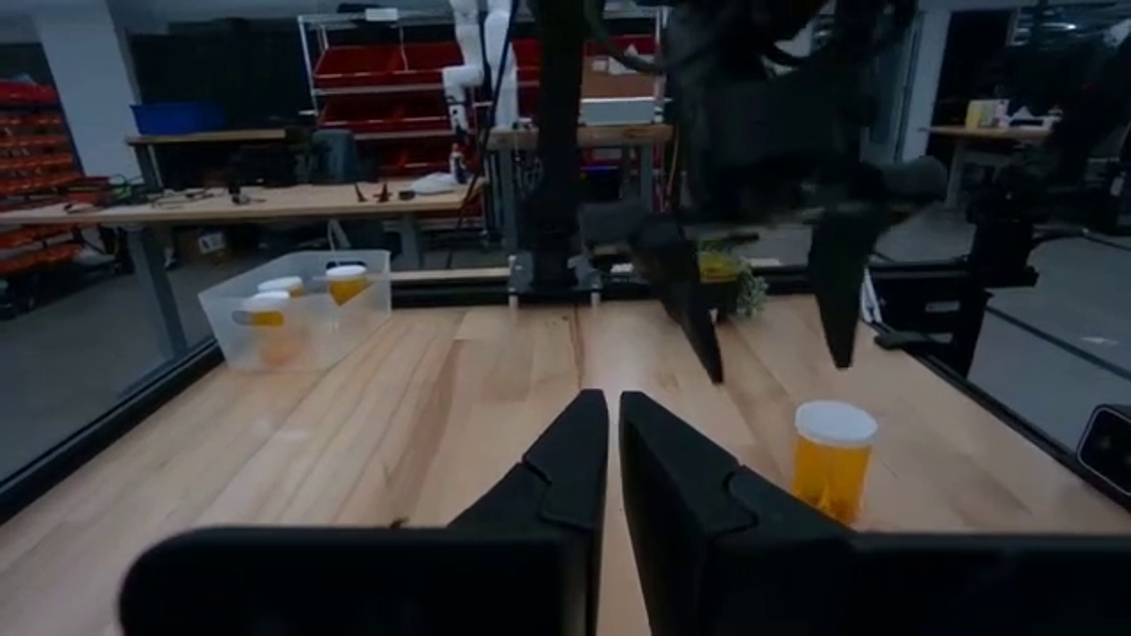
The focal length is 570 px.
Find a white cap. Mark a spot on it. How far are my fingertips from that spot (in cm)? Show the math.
Where the fingertips would meet: pixel (623, 422), depth ≈ 11.0 cm
White cap: pixel (838, 424), depth ≈ 33.6 cm
Ahead = object depth − fingertip depth = 33.6 − 11.0 = 22.6 cm
Right of the fingertips ≈ 14.8 cm
Down from the fingertips ≈ 4.1 cm
Straight-line distance = √(ahead² + right² + down²) = √(22.6² + 14.8² + 4.1²) = 27.3 cm
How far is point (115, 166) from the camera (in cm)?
363.4
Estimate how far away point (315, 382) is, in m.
0.562
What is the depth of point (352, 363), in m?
0.605
